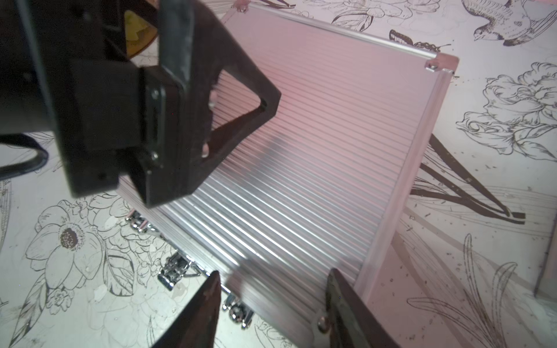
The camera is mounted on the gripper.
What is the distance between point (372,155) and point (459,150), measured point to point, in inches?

The distance is about 4.9 in.

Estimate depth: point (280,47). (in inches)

That's 6.8 in.

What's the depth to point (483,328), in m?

0.132 m from the camera.

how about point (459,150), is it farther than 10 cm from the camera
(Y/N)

Y.

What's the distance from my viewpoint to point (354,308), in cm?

7.0 cm.

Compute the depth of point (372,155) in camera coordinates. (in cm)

It's 12.4 cm away.

